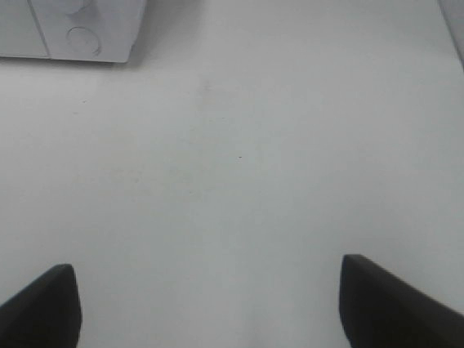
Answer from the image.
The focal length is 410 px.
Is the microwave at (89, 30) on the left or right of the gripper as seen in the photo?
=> Left
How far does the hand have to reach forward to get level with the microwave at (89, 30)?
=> Around 14.8 inches
